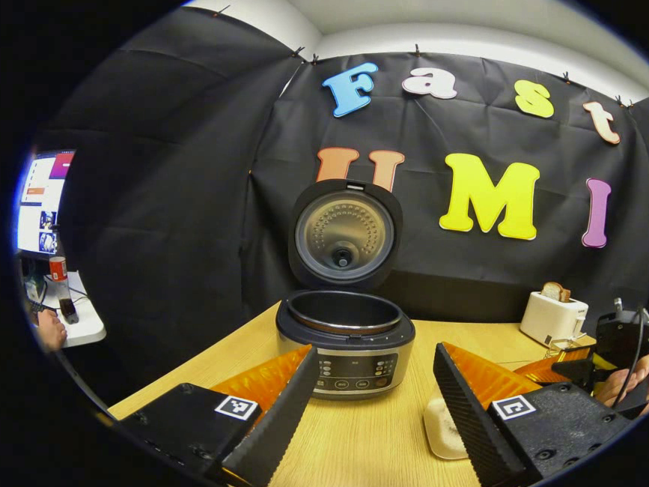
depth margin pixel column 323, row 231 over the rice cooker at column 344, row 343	18.7 cm.
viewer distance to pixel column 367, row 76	78.4 cm.
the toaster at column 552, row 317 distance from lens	38.8 cm.
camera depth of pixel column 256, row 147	89.0 cm.
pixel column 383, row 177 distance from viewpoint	74.8 cm.
